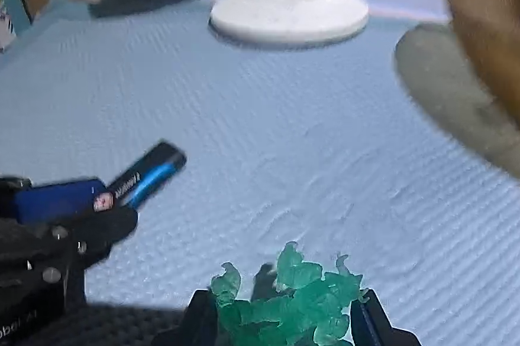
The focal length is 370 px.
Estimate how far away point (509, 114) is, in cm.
22.6
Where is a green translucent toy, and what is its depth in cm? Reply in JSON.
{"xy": [307, 311], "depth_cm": 11.3}
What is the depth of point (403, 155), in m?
0.201
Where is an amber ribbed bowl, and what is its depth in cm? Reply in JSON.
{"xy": [504, 18], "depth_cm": 28.0}
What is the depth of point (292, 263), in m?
0.124
